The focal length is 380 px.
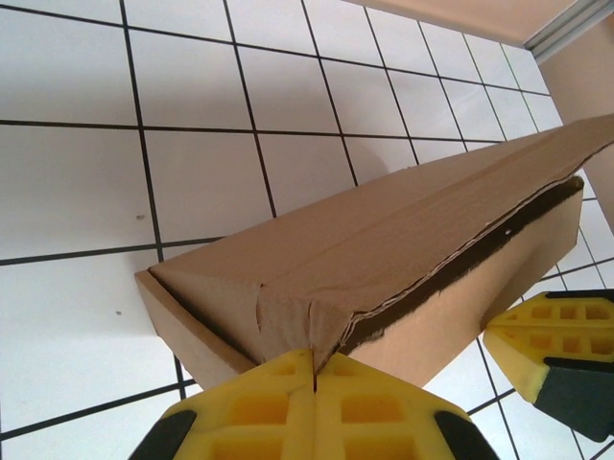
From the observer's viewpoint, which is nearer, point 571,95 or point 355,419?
point 355,419

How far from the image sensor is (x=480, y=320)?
0.206 metres

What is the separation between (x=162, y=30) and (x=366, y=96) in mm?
226

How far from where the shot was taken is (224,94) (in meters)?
0.352

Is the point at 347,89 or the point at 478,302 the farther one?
the point at 347,89

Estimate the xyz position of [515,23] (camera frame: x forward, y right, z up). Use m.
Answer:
(0.676, 0.379, 0.376)

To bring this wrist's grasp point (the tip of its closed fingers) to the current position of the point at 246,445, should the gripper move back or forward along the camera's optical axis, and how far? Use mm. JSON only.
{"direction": "back", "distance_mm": 35}

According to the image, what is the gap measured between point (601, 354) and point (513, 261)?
0.195ft

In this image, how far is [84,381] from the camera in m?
0.234

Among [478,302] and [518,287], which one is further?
[518,287]

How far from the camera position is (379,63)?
475mm

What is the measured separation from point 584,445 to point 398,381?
50.0cm

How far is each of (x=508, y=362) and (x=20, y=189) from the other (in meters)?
0.319

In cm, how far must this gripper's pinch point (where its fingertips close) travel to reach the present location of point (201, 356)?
9.3

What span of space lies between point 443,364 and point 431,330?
30 millimetres

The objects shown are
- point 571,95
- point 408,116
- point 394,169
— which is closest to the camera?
point 394,169

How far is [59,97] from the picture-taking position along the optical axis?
28.3 centimetres

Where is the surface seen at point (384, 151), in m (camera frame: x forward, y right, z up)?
(0.427, 0.089, 0.090)

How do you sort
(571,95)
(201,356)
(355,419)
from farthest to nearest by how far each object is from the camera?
(571,95)
(201,356)
(355,419)

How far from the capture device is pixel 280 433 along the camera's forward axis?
2.32 inches

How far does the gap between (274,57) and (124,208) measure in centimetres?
22.8

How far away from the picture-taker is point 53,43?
29.4cm

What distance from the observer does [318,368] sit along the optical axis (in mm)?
79

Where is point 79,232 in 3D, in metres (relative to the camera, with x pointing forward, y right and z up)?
(0.260, -0.156, 0.000)

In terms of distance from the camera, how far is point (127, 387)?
0.798 feet

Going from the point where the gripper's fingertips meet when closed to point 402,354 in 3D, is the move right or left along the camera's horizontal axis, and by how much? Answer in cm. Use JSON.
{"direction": "right", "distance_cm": 4.0}

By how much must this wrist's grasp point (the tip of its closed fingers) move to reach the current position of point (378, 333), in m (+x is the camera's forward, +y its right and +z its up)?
(0.055, 0.027, -0.005)
